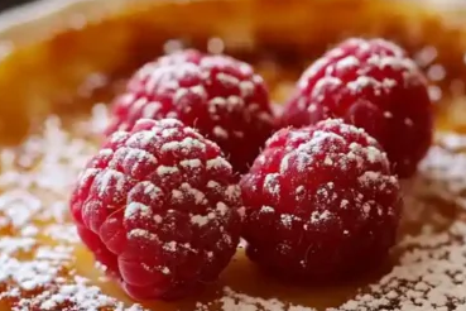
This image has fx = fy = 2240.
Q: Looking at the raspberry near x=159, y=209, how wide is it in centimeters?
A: 2.0cm
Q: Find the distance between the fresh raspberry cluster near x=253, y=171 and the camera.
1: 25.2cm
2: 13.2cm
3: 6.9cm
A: 1
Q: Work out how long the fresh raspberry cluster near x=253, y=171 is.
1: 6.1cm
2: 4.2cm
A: 2
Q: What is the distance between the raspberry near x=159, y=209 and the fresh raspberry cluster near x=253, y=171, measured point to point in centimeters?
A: 1.6cm
